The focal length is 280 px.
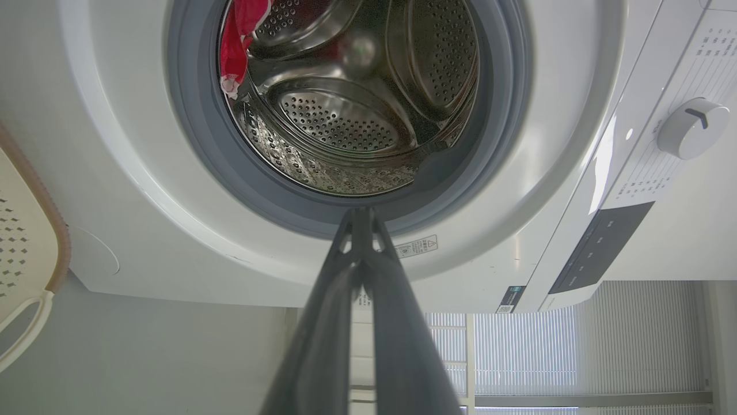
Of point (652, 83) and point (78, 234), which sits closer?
point (652, 83)

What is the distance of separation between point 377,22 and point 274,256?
1.616 ft

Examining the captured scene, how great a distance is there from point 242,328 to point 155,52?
105.6cm

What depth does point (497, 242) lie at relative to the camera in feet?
1.141

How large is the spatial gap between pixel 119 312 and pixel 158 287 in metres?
0.227

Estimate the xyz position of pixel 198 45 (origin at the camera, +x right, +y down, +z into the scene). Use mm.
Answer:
(-155, -143, 256)

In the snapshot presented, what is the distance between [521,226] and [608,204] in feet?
0.346

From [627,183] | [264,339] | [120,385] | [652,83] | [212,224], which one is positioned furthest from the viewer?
[264,339]

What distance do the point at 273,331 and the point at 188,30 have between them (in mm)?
1403

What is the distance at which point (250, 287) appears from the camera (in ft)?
1.372

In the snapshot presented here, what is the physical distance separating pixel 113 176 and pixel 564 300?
2.070ft

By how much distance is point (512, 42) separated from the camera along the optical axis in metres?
0.241

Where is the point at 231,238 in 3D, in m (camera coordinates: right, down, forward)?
(-0.184, 0.053, 0.385)

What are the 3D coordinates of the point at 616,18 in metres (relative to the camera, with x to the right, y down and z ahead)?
(0.200, -0.144, 0.212)

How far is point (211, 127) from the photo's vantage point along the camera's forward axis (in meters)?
0.307

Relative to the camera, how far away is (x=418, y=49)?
57.8 cm

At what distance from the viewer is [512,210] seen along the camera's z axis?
13.11 inches

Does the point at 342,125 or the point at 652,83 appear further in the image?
the point at 342,125

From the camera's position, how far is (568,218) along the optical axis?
32.9 centimetres

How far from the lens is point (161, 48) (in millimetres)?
255

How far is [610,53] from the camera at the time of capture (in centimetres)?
22.6

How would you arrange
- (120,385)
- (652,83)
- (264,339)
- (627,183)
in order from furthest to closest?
(264,339), (120,385), (627,183), (652,83)

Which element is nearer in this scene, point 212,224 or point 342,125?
point 212,224
